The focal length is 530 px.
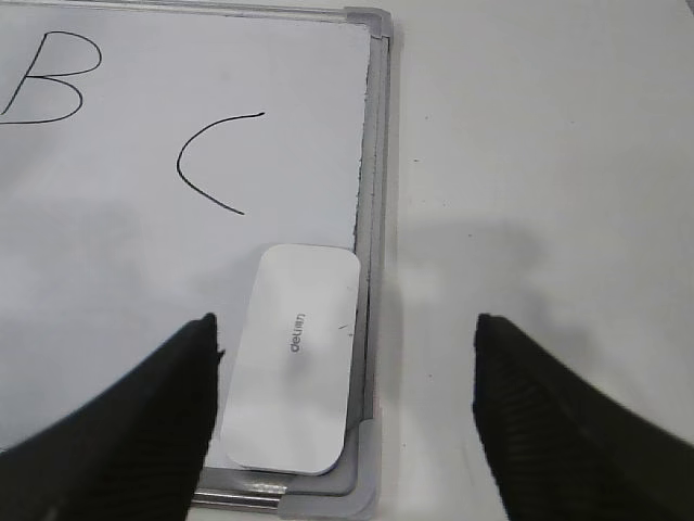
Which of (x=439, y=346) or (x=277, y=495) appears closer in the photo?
(x=277, y=495)

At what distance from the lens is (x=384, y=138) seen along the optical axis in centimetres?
44.1

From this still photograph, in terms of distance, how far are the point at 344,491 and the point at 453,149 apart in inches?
10.95

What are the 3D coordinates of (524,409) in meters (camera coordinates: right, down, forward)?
(0.030, 0.029, 0.092)

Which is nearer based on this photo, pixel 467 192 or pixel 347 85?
pixel 467 192

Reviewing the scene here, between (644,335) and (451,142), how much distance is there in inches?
8.03

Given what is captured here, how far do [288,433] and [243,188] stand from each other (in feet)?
0.66

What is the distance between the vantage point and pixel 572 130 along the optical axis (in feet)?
1.50

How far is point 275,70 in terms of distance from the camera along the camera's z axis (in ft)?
1.61

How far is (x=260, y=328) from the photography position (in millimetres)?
302

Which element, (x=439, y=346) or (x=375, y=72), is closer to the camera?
(x=439, y=346)

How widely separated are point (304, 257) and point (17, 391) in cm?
18.3

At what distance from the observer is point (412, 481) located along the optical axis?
0.968 ft

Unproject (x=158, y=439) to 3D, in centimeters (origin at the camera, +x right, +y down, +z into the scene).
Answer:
(-3.0, 3.1, 8.5)

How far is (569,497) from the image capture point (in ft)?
0.25

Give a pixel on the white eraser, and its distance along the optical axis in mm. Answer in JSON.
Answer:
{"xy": [293, 356], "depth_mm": 292}

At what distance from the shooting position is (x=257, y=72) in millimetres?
489

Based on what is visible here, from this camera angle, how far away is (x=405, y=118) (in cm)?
46.3
